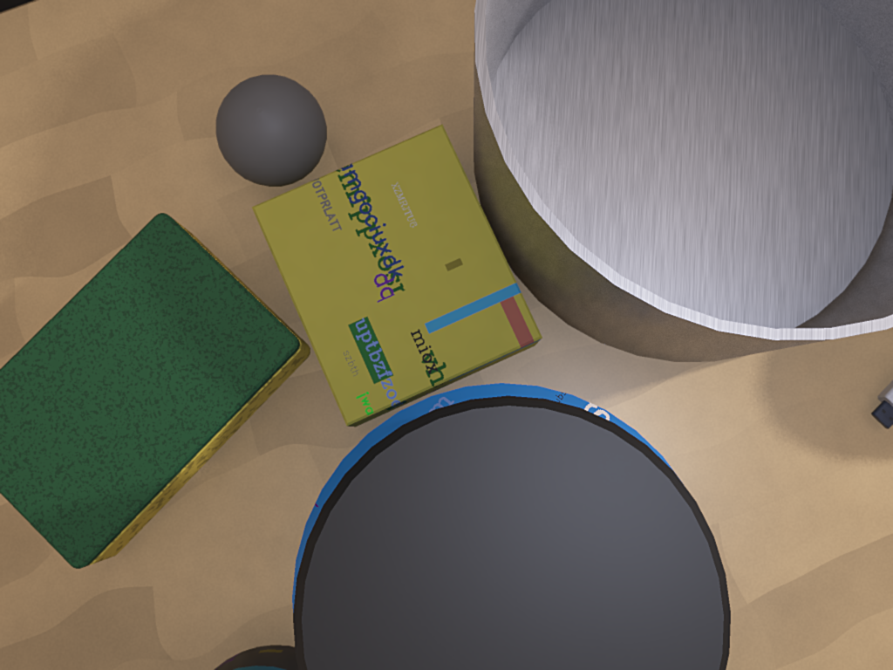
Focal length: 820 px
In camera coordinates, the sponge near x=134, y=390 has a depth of 27.8 centimetres.
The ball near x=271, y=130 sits 28.0 centimetres from the camera.
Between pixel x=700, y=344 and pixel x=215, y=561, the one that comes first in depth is pixel x=700, y=344.
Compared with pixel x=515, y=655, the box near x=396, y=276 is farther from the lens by 13.3 centimetres.
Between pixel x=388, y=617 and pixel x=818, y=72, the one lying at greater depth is pixel x=818, y=72.
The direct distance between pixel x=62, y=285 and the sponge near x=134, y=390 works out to 6.5 centimetres.
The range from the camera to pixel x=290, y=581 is 29.9 centimetres.
